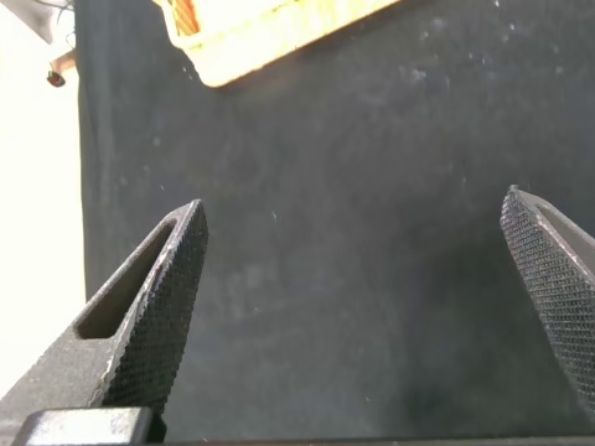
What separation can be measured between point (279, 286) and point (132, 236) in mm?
186

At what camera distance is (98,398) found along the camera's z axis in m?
0.068

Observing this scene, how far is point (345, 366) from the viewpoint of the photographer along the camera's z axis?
0.312 m

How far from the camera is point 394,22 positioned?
0.445 m

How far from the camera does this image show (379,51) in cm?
43.6

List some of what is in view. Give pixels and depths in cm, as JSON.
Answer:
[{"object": "basket", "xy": [268, 31], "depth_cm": 44.9}]

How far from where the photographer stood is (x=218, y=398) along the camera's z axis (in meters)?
0.336

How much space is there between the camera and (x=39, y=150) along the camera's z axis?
5.623 ft

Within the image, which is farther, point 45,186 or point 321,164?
point 45,186

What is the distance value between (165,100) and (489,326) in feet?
1.469

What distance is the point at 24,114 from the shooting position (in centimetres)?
184.1

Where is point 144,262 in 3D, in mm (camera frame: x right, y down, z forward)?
(-36, 9, 98)

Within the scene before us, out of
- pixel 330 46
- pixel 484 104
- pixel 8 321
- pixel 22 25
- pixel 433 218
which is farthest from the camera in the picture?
pixel 22 25

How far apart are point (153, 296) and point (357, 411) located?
0.255 meters

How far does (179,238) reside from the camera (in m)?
0.104

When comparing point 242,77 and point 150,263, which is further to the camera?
point 242,77

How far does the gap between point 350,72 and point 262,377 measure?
1.061 ft

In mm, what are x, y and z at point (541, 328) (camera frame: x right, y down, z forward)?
(180, 78, 284)
